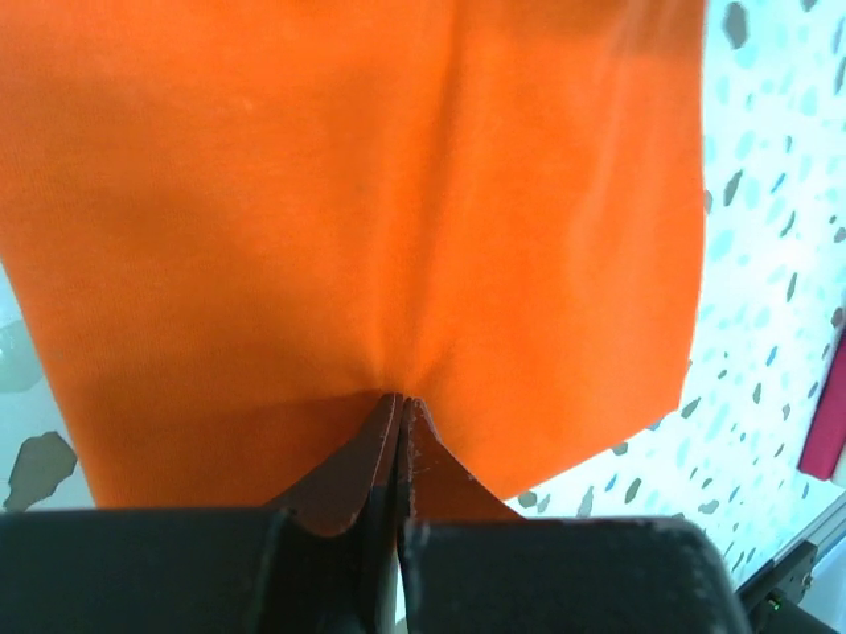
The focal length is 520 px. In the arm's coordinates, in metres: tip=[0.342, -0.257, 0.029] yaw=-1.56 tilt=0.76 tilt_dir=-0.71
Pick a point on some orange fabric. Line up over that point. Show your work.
Orange fabric: at (283, 211)
Where the gripper would land: (403, 406)
Gap right in the picture ~ -0.029 m
Gap up in the picture ~ 0.056 m
Picture right, in the arm's axes = (cos(yaw), sin(yaw)) = (cos(-1.56), sin(-1.56)) = (0.011, -1.000)
Picture up, in the arm's axes = (-sin(yaw), cos(yaw)) = (1.000, 0.011)
Move = gap right * picture right + gap up * picture up = -0.029 * (0.011, -1.000) + 0.056 * (1.000, 0.011) = (0.056, 0.030) m
Target = tip + move = (0.342, -0.257) + (0.056, 0.030) = (0.398, -0.227) m
Distance to move = sqrt(0.056**2 + 0.030**2) = 0.064 m
Lined up before moving (within 0.02 m)? 0.064 >= 0.02, so no
